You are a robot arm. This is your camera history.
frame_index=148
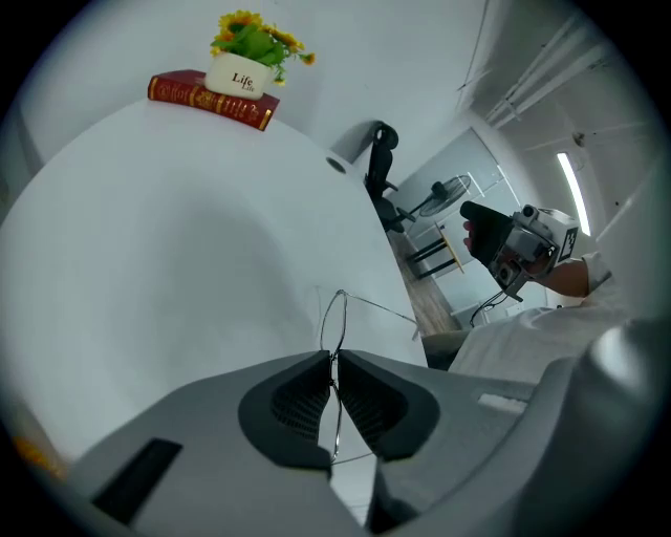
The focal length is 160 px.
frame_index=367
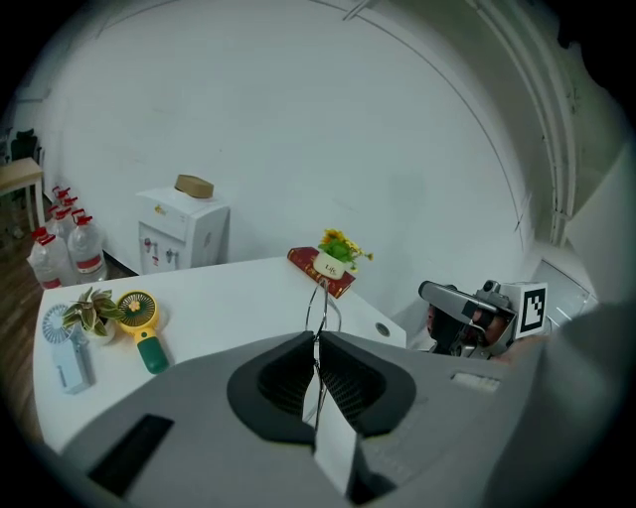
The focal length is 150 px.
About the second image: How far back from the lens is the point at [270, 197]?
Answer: Approximately 699 millimeters.
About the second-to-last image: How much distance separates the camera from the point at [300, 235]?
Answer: 193 millimeters or so.
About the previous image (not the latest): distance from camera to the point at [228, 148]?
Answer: Close to 177 millimeters.
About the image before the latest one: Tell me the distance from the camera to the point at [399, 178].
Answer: Around 2210 millimeters.
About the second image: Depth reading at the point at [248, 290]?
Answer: Maybe 390 millimeters.
